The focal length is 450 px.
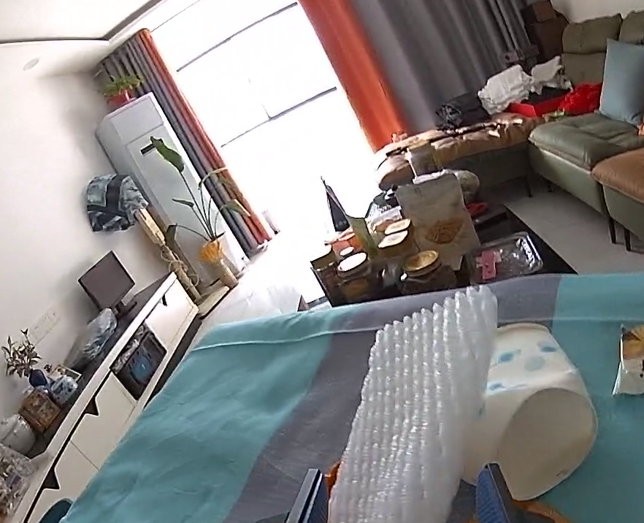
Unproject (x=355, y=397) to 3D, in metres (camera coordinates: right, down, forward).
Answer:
(0.019, 0.081, 0.258)

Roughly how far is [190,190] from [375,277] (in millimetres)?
2618

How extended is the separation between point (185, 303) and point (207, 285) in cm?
43.2

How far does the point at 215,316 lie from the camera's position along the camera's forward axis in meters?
2.934

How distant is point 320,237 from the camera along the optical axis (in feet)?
10.601

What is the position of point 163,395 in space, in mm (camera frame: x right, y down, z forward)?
(-157, 120, 404)

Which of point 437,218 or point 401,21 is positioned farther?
point 401,21

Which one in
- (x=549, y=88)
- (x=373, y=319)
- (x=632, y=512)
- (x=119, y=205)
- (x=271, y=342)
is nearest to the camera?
(x=632, y=512)

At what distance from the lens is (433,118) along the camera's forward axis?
10.805 feet

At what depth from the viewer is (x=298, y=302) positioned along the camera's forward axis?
244.1 centimetres

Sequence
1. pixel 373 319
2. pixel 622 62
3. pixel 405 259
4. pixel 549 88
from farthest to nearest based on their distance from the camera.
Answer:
pixel 549 88, pixel 622 62, pixel 405 259, pixel 373 319

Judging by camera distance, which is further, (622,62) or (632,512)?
(622,62)

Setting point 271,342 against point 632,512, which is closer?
point 632,512

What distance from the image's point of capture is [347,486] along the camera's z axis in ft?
0.496

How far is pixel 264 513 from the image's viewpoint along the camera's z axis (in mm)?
208

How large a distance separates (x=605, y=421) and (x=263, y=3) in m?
3.917

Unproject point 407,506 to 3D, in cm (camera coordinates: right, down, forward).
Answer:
(2.5, 7.5, 12.2)

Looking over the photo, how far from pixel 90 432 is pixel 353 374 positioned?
189.3 centimetres

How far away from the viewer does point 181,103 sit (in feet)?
11.206

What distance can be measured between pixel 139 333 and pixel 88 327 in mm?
356

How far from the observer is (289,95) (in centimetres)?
360.0

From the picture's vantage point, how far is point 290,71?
3.517m

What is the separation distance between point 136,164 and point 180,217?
0.552 meters
